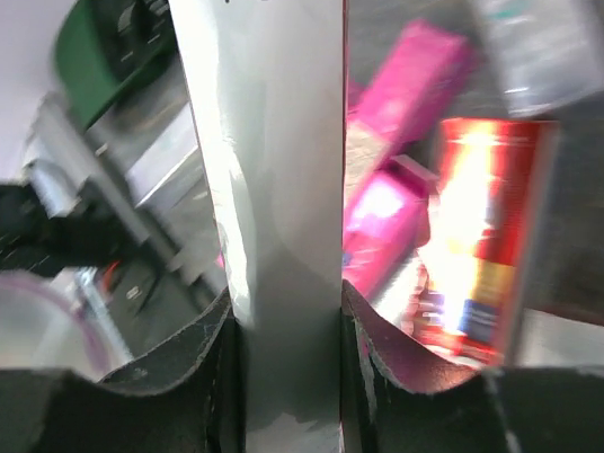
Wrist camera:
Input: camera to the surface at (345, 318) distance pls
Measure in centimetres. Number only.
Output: 10.7
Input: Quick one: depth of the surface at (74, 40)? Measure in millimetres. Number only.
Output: 533
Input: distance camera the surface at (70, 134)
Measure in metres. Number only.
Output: 0.616
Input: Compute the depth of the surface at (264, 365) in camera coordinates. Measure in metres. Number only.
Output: 0.107
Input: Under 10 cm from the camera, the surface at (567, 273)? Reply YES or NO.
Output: NO
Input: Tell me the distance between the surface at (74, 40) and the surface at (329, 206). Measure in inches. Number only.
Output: 22.3
